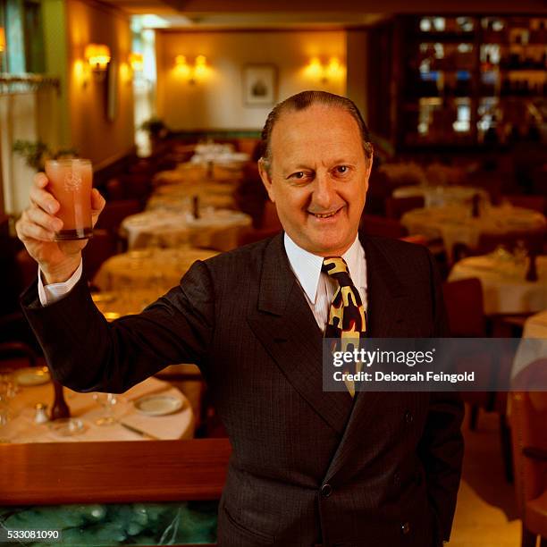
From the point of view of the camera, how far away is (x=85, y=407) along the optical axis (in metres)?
2.83

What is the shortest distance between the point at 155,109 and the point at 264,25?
2.73 meters

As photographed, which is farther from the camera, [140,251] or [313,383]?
[140,251]

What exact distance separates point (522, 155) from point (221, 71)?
22.7ft

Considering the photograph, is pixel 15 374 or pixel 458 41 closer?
pixel 15 374

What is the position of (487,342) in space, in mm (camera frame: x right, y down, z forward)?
(864, 280, 3389)

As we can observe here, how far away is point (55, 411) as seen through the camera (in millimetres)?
2670

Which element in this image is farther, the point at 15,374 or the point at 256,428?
the point at 15,374

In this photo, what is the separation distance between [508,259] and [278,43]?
473 inches

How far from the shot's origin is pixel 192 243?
21.3ft

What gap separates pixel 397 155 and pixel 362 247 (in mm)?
10495

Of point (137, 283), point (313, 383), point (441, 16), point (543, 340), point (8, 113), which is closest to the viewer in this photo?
point (313, 383)

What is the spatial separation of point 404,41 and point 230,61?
18.2ft

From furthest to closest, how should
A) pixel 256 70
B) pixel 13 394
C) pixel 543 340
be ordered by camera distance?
pixel 256 70 > pixel 543 340 > pixel 13 394

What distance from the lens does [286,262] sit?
1.43 meters

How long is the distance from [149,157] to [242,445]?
12152mm

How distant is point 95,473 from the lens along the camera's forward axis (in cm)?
193

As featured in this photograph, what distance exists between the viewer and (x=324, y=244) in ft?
4.41

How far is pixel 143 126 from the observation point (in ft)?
47.6

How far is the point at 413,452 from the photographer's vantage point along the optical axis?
146cm

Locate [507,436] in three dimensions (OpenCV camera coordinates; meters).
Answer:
(1.01, 0.71, 3.64)

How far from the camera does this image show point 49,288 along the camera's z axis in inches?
46.6

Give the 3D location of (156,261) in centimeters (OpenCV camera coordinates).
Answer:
(-72, -7, 515)
